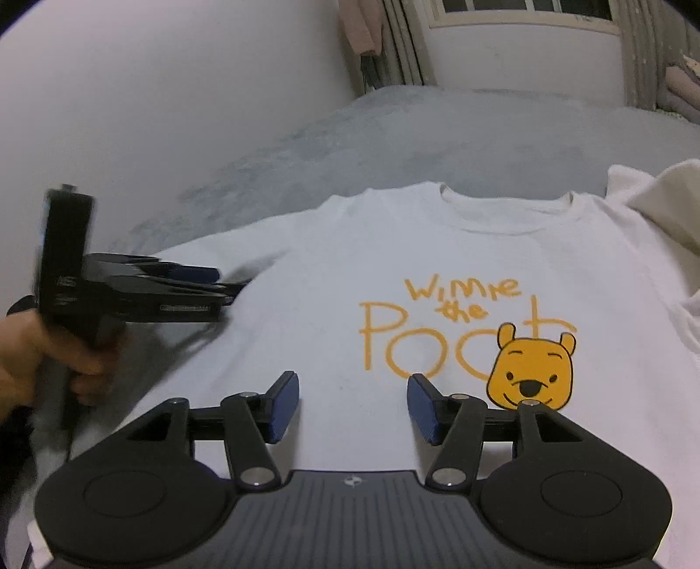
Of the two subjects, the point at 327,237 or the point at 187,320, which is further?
the point at 327,237

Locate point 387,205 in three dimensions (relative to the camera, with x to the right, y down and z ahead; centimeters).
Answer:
(3.5, -9.4, 31.5)

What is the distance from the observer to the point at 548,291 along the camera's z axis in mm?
180

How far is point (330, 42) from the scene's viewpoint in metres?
1.762

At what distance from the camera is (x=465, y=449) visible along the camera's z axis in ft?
0.216

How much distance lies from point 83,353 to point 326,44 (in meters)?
2.400

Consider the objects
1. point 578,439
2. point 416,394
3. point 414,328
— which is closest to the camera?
point 578,439

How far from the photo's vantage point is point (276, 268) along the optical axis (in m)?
0.268

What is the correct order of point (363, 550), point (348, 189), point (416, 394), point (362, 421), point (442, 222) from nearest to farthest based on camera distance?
point (363, 550), point (416, 394), point (362, 421), point (442, 222), point (348, 189)

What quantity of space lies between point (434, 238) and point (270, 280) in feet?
0.447

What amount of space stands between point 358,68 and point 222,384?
8.059 feet

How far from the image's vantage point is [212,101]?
48.20 inches

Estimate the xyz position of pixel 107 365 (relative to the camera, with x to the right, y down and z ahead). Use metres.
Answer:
(-0.179, 0.048, 0.184)

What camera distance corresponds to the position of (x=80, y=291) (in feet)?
0.486

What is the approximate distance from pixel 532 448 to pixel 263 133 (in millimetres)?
1815

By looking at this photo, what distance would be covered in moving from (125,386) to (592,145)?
70.4cm

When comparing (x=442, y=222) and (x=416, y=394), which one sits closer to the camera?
(x=416, y=394)

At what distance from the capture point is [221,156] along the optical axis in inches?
53.41

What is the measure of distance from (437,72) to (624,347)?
2435 millimetres

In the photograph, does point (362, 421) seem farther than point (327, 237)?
No

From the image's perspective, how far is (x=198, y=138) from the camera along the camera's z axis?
1.225m

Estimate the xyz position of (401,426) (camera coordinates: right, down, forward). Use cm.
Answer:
(2.3, 6.0, 14.5)

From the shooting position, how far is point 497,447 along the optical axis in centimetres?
11.2
